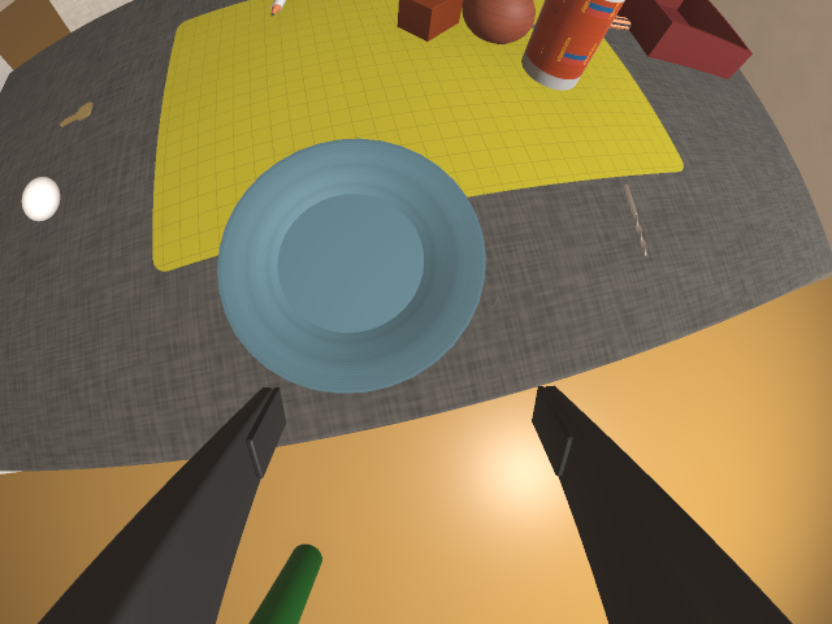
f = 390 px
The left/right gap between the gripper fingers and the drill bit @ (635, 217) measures 179 millimetres to the right.
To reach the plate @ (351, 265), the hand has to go left.
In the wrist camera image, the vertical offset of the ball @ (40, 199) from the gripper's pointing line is 90 millimetres up.
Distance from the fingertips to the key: 435 millimetres.
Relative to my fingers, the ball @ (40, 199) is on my left.
